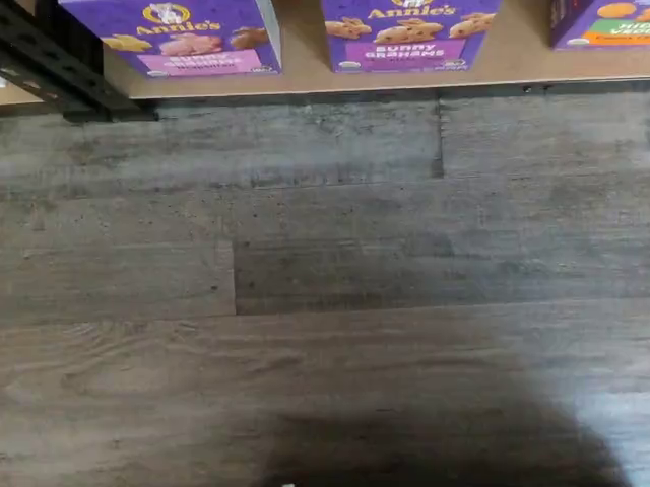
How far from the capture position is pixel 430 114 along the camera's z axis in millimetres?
689

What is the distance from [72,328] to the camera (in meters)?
0.70

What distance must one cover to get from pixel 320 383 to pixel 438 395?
0.13m

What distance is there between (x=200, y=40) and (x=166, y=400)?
391 mm

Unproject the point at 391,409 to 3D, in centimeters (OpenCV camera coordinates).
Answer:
(6.3, 17.0, 67.1)

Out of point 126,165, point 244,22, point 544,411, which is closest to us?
point 244,22

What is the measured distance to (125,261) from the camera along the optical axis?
699mm

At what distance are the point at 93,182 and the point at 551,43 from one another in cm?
51.6

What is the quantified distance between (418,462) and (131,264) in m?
0.39

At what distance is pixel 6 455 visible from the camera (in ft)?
2.28

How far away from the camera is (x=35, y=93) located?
611mm

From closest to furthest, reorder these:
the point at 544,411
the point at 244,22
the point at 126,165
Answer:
the point at 244,22
the point at 544,411
the point at 126,165

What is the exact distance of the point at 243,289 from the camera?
68.9 cm

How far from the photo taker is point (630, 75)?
622 mm

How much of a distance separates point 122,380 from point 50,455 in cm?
11.6

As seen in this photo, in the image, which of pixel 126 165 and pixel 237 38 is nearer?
pixel 237 38

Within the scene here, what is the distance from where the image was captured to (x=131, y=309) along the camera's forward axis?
0.70 meters

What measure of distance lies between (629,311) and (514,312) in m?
0.12

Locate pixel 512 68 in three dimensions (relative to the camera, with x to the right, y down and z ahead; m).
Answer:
(0.180, -0.187, 0.620)

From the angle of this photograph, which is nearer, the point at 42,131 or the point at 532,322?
the point at 532,322

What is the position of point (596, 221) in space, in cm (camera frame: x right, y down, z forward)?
(28.7, -3.6, 67.3)

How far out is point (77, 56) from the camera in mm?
522
